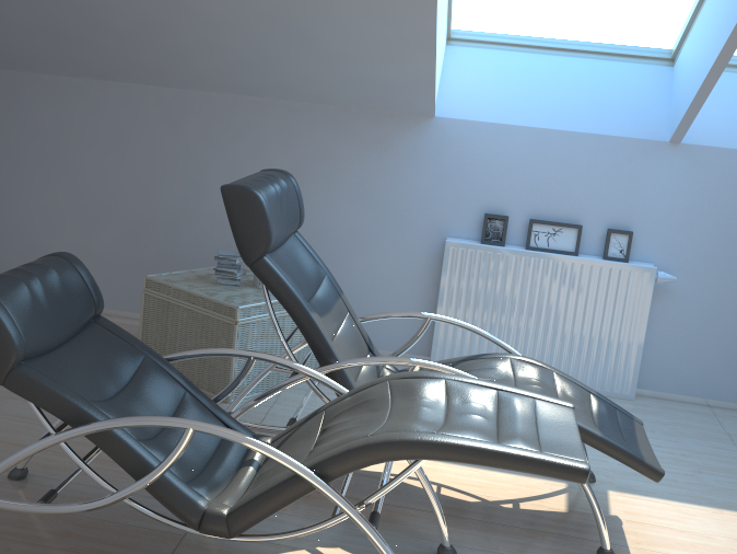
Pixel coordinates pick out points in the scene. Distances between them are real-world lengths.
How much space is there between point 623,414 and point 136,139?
339 cm

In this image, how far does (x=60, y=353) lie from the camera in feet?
10.6

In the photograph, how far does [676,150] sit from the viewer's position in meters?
5.62

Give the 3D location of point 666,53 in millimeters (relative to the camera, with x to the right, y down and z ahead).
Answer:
(1738, -1311, 5775)

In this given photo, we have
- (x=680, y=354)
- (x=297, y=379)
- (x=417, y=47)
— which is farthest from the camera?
(x=680, y=354)

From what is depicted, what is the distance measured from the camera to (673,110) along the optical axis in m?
5.61

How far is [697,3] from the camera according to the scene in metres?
5.21

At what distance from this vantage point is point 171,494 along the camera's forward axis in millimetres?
2956

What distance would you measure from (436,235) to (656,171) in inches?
51.2

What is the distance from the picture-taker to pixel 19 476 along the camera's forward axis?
3794mm

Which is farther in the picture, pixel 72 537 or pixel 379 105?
pixel 379 105

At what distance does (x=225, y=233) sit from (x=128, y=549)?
291 centimetres

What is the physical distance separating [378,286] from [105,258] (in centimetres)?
178

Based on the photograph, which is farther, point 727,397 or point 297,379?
point 727,397

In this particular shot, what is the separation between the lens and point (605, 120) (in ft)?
18.6

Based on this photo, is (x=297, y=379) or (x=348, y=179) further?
(x=348, y=179)

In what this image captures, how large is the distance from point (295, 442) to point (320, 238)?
271 cm

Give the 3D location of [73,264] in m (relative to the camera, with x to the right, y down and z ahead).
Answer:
(-1.09, -0.05, 3.53)

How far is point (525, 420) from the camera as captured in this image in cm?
317

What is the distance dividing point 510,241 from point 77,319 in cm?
309

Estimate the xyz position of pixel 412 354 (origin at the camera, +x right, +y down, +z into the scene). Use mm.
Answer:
(270, 475, 6037)

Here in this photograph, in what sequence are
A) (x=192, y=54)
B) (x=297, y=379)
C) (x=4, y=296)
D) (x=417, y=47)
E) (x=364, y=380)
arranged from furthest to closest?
(x=192, y=54), (x=417, y=47), (x=364, y=380), (x=297, y=379), (x=4, y=296)

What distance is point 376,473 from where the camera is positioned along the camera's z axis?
4.32 meters
